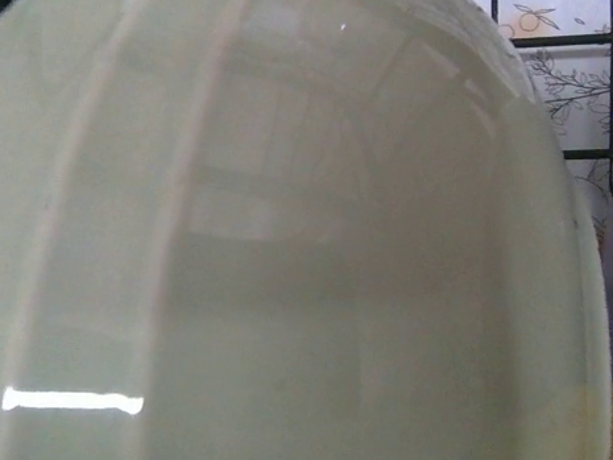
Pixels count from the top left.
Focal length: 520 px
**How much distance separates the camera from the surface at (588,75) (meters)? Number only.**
0.187

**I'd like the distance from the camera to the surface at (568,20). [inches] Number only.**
7.4

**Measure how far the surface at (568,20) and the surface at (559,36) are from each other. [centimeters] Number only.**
0.7

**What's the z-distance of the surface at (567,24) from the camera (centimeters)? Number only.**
18.7

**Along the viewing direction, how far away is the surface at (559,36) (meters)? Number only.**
0.186

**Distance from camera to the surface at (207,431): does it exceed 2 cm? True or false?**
true

